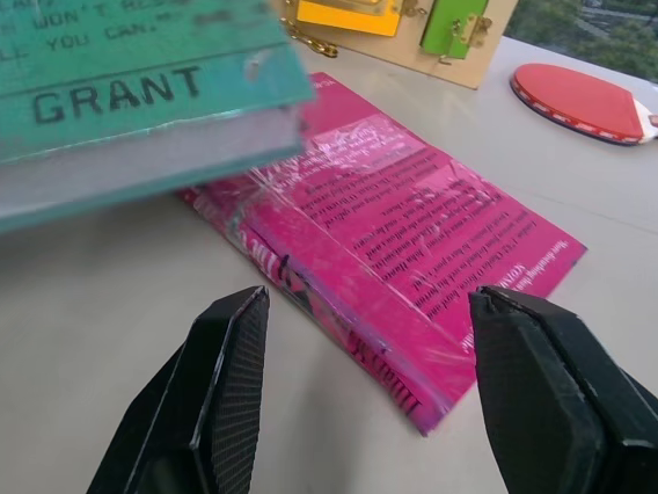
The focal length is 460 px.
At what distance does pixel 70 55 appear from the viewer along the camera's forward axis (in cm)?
14.8

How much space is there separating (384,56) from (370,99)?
0.080 m

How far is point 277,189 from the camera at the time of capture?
22.6 centimetres

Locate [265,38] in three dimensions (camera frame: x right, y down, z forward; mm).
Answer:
(-24, -78, 169)

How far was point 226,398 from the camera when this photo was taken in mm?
67

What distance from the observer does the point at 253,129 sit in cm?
15.6

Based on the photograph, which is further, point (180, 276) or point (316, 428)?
point (180, 276)

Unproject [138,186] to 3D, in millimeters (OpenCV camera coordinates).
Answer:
(-62, -20, 145)

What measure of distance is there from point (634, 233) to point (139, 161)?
31.9 centimetres

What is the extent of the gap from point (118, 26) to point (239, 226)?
93 millimetres

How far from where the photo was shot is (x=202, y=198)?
228 mm

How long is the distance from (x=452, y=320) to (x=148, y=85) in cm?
14.9

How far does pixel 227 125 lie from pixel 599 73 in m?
0.528

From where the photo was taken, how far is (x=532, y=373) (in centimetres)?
6.8

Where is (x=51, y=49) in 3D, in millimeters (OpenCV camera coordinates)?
(-93, -66, 149)

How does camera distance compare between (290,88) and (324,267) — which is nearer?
(290,88)

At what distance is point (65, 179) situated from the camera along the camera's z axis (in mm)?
132

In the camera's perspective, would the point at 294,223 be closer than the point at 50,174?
No

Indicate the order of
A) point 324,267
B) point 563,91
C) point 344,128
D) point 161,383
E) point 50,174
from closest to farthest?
1. point 161,383
2. point 50,174
3. point 324,267
4. point 344,128
5. point 563,91

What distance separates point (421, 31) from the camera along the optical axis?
1.307 feet

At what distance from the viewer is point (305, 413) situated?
0.561 feet

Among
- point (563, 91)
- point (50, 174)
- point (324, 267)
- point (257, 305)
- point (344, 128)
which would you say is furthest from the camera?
point (563, 91)

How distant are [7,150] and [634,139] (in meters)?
0.462
